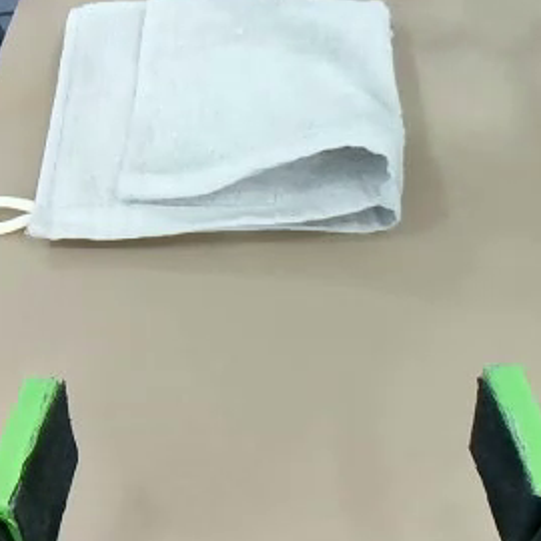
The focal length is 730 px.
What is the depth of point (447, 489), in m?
0.309
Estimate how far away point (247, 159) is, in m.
0.406
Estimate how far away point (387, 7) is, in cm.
48.5
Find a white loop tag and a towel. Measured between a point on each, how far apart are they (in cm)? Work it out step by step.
White loop tag: at (1, 203), depth: about 38.6 cm
Towel: at (215, 109), depth: about 42.8 cm
Offset across the image: about 12.9 cm
Depth offset = 42.8 - 38.6 = 4.2 cm
Distance = sqrt(offset across the image^2 + depth offset^2) = sqrt(12.9^2 + 4.2^2) = 13.6 cm
